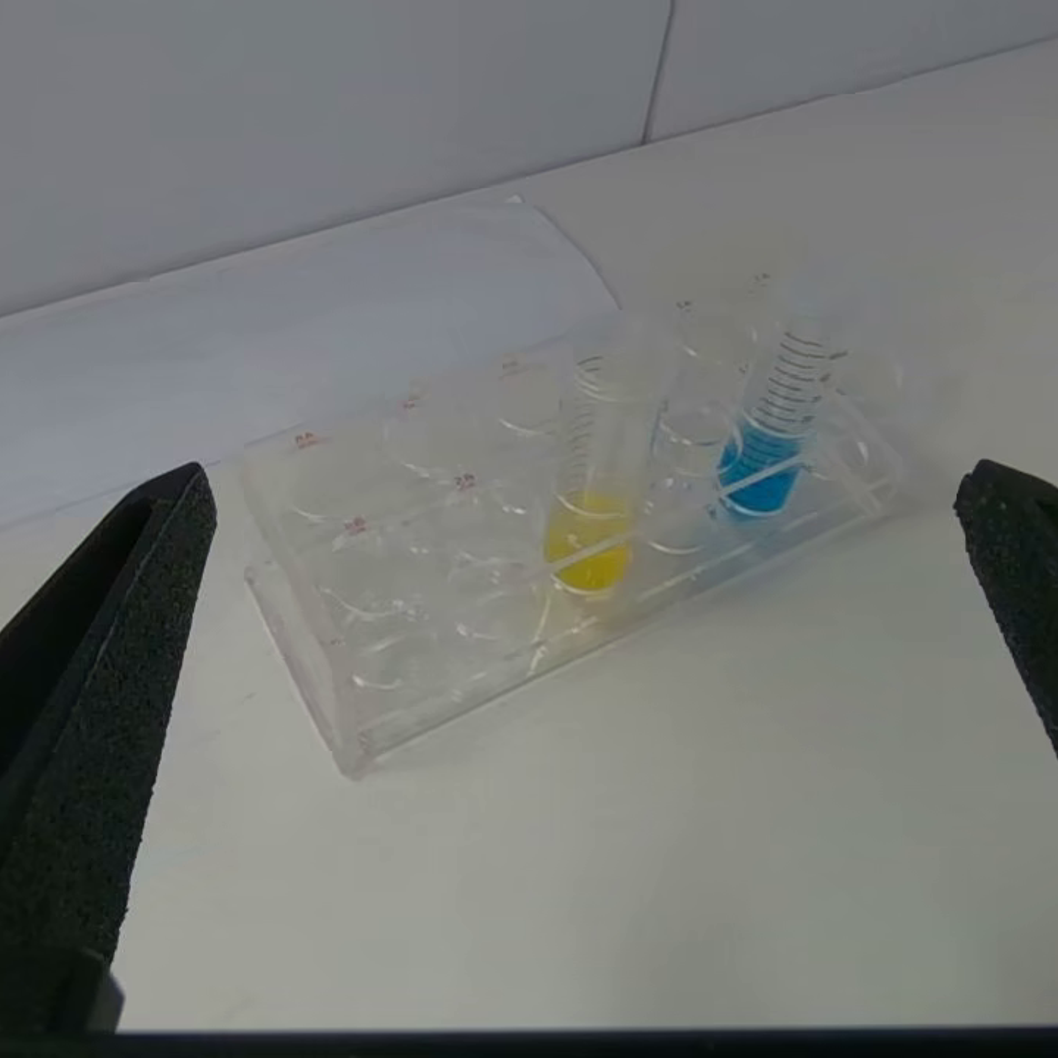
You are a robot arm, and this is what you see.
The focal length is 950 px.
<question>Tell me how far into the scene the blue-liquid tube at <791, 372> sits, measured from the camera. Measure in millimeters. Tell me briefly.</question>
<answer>The camera sees the blue-liquid tube at <791, 372> at a depth of 294mm.</answer>
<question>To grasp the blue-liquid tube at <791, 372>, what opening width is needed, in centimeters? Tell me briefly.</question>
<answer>The true width of the blue-liquid tube at <791, 372> is 2.3cm.</answer>
